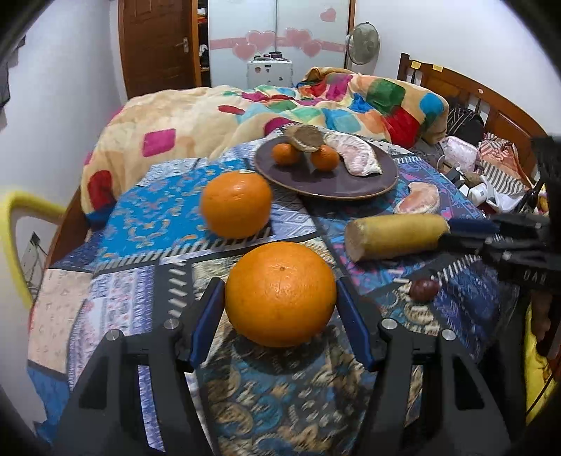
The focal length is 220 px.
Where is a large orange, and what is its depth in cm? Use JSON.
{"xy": [281, 293], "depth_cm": 9.7}
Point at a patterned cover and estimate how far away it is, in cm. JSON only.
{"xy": [301, 399], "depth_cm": 9.9}
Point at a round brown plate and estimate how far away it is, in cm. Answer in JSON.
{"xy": [301, 178], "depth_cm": 26.0}
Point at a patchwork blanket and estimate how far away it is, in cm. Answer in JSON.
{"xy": [164, 125], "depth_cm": 47.2}
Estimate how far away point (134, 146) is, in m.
0.440
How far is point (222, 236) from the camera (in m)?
0.183
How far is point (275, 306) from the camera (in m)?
0.094
